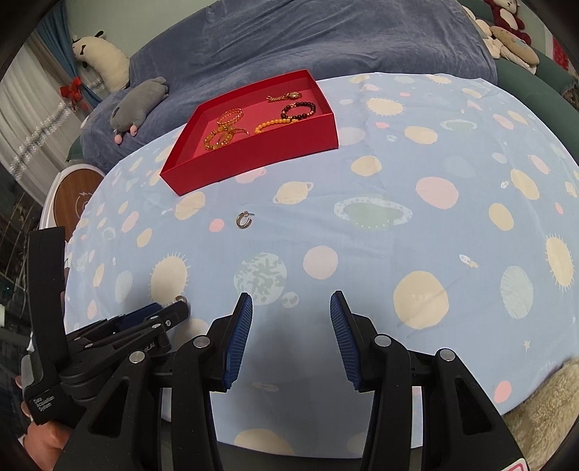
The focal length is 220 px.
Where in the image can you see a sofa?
(326,40)

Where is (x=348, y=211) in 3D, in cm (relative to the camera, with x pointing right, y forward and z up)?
(5.4, 20.4, 3.1)

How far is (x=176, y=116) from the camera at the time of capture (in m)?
0.798

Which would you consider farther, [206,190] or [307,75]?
[307,75]

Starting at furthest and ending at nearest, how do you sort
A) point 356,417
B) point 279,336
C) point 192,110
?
point 192,110 > point 279,336 > point 356,417

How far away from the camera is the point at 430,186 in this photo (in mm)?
192

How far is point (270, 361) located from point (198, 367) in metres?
0.105

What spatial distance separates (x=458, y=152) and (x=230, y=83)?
89.2cm

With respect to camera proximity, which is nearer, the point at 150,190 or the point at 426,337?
the point at 426,337

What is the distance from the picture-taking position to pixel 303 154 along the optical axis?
261 millimetres

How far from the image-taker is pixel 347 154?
0.245 metres

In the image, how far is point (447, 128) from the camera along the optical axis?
22.9 centimetres

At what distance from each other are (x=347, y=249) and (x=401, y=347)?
12.0cm

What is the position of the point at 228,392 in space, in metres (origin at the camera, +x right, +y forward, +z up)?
(-0.050, 0.148, -0.120)

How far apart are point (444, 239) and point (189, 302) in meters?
0.246

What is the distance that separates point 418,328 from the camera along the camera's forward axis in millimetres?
137

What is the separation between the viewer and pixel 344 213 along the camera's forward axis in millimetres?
204

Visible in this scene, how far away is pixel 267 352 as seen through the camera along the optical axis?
0.524 ft

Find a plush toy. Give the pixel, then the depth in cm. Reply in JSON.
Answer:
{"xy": [139, 105], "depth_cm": 82.2}
